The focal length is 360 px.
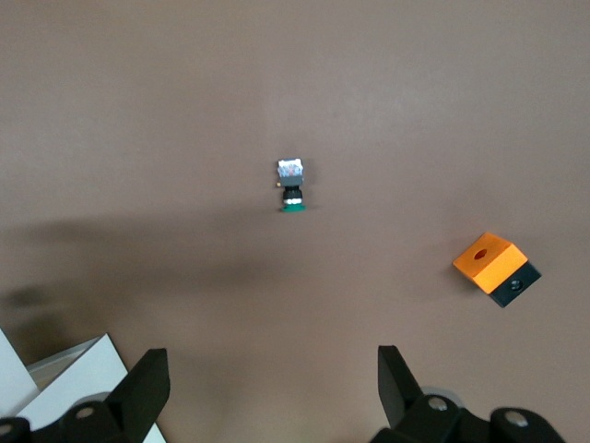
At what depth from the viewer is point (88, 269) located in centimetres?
59.0

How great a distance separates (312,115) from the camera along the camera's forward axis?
52.8 centimetres

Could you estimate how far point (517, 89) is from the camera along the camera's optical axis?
0.510 metres

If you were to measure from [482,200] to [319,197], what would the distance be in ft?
0.823

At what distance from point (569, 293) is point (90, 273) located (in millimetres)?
786

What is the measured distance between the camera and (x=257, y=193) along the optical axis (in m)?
0.555

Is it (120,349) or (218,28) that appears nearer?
(218,28)

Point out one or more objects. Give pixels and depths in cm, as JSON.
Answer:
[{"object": "green-capped button", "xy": [292, 194], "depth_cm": 52.9}, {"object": "orange block", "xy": [493, 264], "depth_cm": 49.0}]

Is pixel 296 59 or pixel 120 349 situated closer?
pixel 296 59

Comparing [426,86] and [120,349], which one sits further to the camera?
[120,349]

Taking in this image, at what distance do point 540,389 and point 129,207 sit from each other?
2.482ft

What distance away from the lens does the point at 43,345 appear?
62.1 centimetres

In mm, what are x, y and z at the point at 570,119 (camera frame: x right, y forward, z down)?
(399, 516, -151)

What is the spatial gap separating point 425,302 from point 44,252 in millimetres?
635

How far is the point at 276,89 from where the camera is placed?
522 millimetres

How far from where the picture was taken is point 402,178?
0.543m

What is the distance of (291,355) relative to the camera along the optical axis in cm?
61.1

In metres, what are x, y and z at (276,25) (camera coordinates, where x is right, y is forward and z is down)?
(-0.030, 0.503, -0.280)
